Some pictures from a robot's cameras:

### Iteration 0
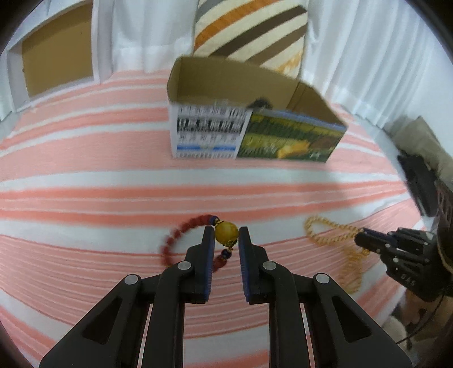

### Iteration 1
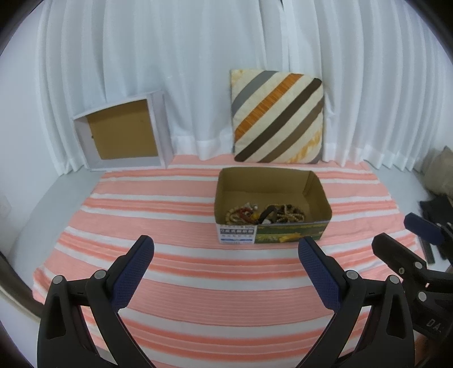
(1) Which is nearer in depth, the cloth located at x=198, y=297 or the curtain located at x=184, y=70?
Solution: The cloth
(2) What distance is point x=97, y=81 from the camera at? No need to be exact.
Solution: 556 millimetres
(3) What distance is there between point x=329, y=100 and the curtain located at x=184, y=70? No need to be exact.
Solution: 598 millimetres
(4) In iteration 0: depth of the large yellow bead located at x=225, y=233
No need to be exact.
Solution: 112 millimetres
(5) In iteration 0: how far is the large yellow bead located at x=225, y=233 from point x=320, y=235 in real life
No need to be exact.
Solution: 150 millimetres
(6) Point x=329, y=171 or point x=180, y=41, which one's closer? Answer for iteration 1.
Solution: Point x=180, y=41
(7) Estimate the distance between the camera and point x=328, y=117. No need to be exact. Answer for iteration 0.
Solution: 275 millimetres
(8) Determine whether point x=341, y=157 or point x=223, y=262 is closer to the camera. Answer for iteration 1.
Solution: Point x=223, y=262
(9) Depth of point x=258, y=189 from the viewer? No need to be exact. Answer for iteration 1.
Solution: 543 millimetres
